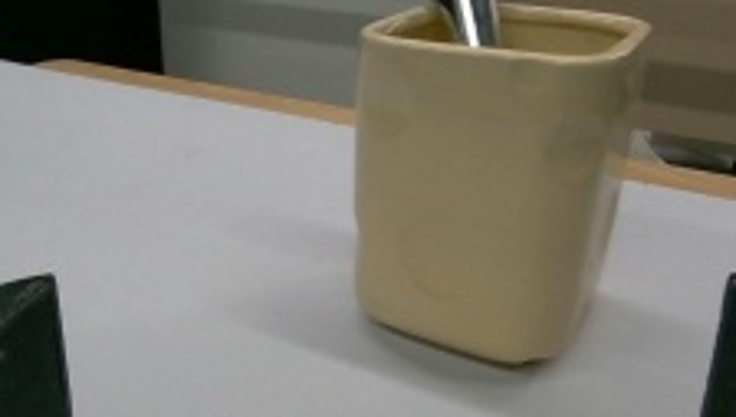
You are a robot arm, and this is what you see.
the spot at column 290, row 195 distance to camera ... 0.385 m.
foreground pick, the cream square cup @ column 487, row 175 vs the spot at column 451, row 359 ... The cream square cup @ column 487, row 175.
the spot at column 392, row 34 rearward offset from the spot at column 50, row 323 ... 0.169 m.
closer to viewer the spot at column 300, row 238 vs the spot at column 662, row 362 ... The spot at column 662, row 362.
